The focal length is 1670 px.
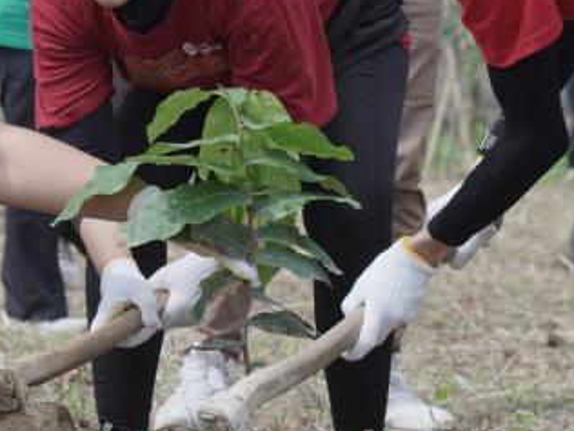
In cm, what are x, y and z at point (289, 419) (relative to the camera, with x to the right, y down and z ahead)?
(1, 45, 371)

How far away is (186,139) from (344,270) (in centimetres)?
37

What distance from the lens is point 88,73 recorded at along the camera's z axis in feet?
9.67

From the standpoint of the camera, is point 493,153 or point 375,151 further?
point 375,151

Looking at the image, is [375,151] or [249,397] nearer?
[249,397]

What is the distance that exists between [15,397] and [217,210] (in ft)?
1.47

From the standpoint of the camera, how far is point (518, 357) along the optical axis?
4717mm

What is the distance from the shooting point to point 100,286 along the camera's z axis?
2930mm

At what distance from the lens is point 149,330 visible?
2838mm

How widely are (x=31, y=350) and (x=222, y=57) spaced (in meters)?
1.84

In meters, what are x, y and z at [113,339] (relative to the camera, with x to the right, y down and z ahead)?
(-0.29, 0.20, 2.76)

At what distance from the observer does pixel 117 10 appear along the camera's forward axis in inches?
111

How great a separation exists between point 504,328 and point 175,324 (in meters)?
2.37

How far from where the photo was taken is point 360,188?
2.98 m

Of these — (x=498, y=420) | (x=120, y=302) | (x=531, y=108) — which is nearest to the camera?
(x=531, y=108)

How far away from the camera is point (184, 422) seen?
2.77 metres

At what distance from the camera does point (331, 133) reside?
9.94 feet

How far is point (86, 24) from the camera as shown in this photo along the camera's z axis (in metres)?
2.88

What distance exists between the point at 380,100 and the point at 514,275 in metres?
3.04

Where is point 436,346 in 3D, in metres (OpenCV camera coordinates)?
(0.43, 0.37, 4.81)

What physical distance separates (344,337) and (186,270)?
1.20ft

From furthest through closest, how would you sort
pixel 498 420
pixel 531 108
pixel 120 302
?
pixel 498 420
pixel 120 302
pixel 531 108

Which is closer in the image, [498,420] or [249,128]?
[249,128]
